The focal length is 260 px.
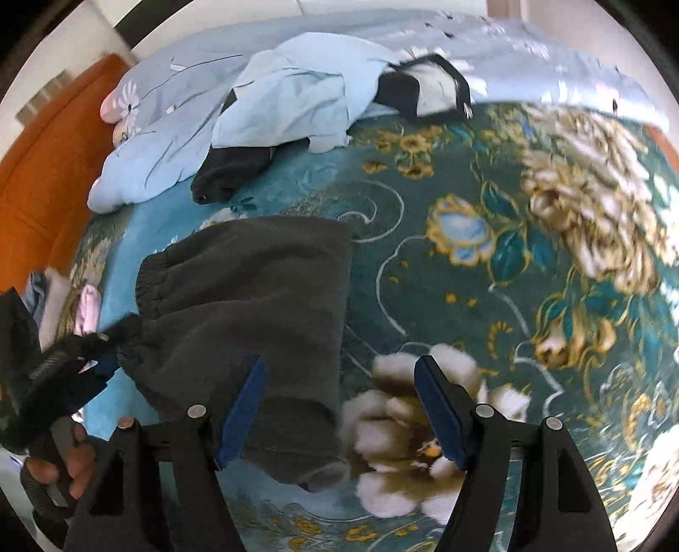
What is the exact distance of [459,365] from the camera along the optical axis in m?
0.19

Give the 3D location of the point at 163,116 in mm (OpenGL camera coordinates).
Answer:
(-593, 592, -579)

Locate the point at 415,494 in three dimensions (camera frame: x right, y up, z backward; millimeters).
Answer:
(63, -165, -158)

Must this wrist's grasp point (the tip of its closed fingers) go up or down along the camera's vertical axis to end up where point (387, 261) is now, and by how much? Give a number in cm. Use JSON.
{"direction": "up", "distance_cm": 6.5}

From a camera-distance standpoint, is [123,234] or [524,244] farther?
[123,234]

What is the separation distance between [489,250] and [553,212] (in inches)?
4.21

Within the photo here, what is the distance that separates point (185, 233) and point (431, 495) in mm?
483

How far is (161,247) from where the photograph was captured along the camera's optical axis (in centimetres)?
39.5

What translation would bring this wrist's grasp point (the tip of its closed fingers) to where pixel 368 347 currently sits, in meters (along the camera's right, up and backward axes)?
(0.025, -0.012, -0.093)

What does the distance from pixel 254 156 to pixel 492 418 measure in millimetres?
404

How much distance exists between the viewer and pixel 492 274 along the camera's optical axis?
0.689 ft

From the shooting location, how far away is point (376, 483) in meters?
0.17

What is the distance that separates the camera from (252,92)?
0.988ft

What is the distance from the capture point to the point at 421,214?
0.844 feet

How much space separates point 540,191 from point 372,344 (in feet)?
0.86

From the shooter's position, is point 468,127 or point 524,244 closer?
point 524,244

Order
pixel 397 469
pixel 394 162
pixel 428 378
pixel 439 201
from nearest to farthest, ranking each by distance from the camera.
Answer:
1. pixel 428 378
2. pixel 397 469
3. pixel 439 201
4. pixel 394 162

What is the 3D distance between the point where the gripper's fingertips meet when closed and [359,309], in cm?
11.3

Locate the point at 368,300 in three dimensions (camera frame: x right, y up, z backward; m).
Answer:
(0.027, -0.009, -0.240)

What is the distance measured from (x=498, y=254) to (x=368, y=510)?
26.0 centimetres

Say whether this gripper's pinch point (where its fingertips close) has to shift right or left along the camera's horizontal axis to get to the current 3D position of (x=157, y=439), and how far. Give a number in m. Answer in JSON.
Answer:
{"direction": "left", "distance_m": 0.056}

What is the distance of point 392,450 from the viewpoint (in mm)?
179

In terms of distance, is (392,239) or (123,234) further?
(123,234)

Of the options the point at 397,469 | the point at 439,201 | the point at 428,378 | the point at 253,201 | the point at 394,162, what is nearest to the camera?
the point at 428,378

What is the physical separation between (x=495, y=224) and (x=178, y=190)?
0.57 m

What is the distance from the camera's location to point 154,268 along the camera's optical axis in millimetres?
193

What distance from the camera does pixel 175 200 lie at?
0.44m
